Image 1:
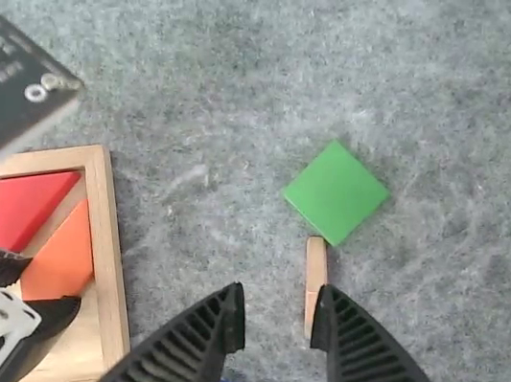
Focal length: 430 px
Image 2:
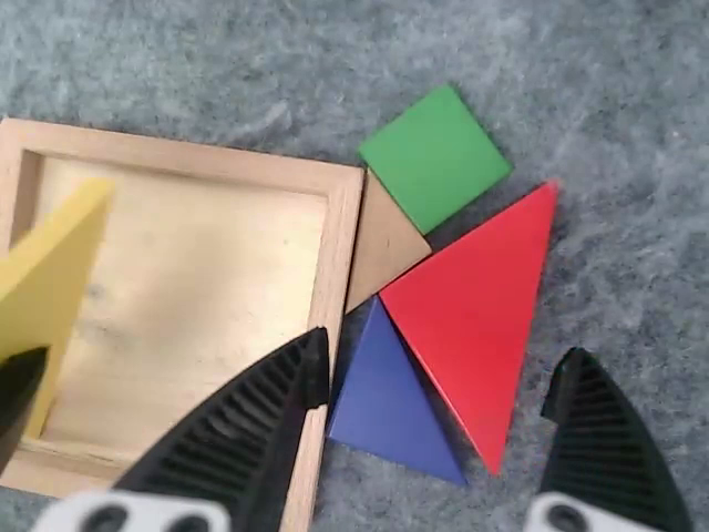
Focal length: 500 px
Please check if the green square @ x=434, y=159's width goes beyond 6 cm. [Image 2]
no
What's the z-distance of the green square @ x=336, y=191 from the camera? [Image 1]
Maybe 19.8 cm.
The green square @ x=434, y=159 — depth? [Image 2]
16.1 cm or so.
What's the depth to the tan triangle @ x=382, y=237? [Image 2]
I'd estimate 16.5 cm.
